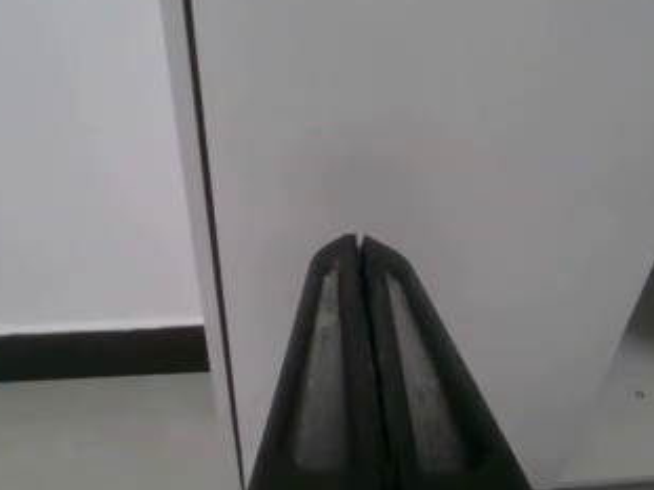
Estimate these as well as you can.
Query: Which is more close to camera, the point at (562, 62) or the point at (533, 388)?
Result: The point at (562, 62).
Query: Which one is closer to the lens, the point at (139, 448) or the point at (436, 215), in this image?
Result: The point at (436, 215).
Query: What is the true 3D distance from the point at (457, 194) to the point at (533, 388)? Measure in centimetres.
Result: 14.7 cm.
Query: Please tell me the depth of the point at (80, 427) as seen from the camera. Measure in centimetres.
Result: 64.1 cm.
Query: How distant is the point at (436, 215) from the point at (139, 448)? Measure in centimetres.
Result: 44.1 cm.
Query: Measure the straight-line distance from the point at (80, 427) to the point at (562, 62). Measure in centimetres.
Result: 55.1 cm.
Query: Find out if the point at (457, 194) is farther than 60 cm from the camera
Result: No.
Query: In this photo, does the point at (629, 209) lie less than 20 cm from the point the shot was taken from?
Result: No.
